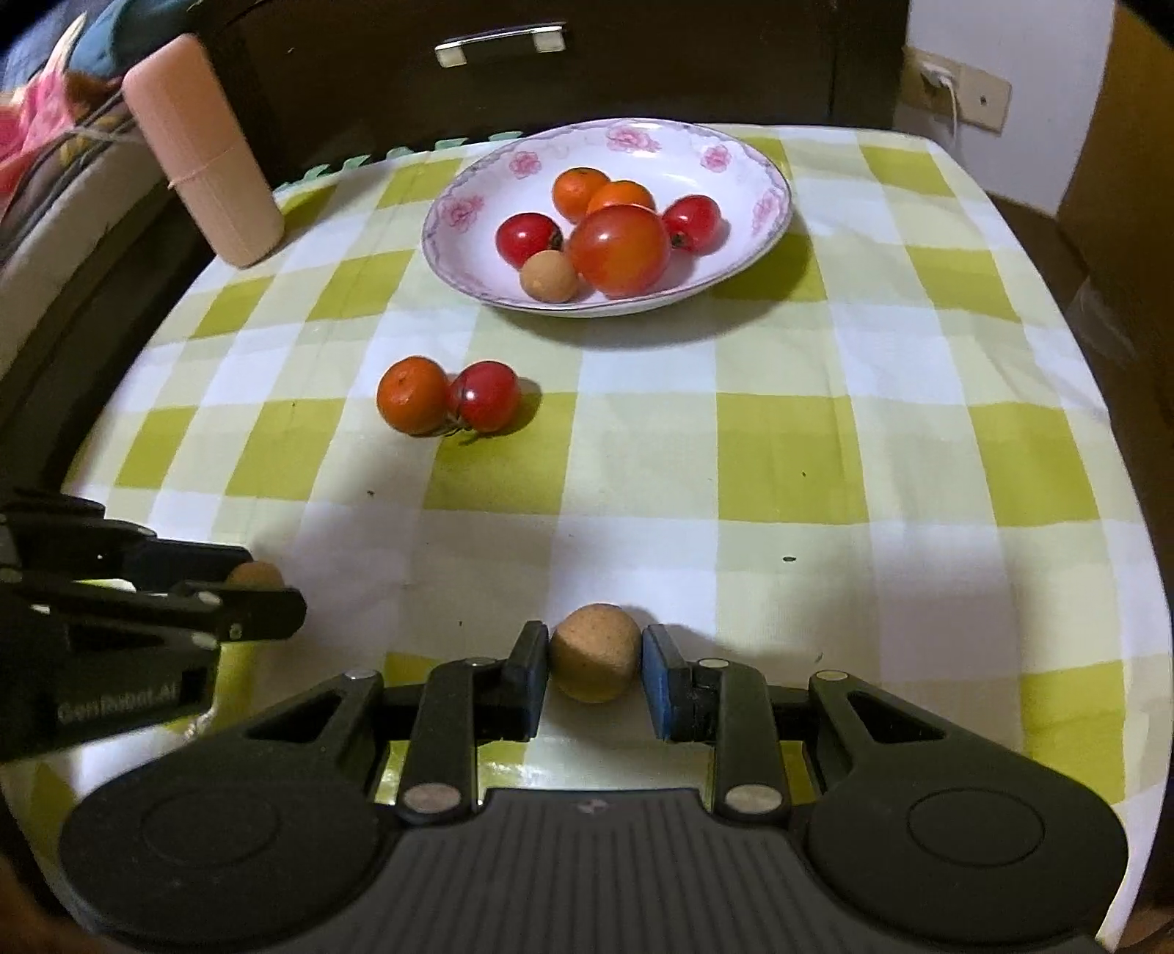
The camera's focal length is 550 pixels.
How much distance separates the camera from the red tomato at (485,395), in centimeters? Roughly 19.9 cm from the viewpoint.
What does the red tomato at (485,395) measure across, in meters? My estimate is 0.027 m.
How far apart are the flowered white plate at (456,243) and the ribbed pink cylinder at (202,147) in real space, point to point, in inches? Roughly 7.8 in.
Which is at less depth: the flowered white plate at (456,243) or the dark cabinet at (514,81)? It looks like the flowered white plate is nearer.
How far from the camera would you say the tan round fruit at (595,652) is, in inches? It's 5.1 in away.
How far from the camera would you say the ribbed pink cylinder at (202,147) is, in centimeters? I'd say 21.7 cm.
